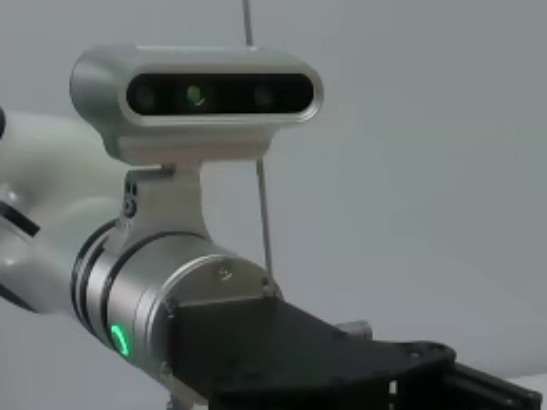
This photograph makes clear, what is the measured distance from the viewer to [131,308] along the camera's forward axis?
1.547 feet

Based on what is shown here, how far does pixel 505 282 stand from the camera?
37.60 inches

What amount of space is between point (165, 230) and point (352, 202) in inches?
17.07

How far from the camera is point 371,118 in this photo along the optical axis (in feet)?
3.012

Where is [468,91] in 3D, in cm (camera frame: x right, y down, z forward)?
(14.4, -8.4, 93.1)

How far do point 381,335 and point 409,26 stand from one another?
0.228m

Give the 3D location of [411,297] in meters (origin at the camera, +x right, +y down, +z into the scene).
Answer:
(0.102, 0.069, 0.941)

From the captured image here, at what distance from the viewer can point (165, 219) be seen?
0.501 metres

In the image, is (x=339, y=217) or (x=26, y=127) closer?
(x=26, y=127)

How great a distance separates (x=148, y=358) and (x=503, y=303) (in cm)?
54.1

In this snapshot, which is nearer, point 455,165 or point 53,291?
point 53,291

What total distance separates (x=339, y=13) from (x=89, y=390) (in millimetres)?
316

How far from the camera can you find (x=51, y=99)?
0.867m

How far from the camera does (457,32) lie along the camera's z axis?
923 millimetres

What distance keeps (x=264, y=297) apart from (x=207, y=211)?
0.430m

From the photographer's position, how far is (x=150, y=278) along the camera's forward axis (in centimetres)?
47.1

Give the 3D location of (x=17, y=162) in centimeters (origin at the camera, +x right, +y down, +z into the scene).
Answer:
(-11.1, -1.8, 56.1)

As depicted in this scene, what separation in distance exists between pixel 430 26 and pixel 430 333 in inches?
8.97

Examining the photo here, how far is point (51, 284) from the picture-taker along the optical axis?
0.539 meters

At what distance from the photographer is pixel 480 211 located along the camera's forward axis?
3.098ft

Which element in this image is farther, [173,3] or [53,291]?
[173,3]
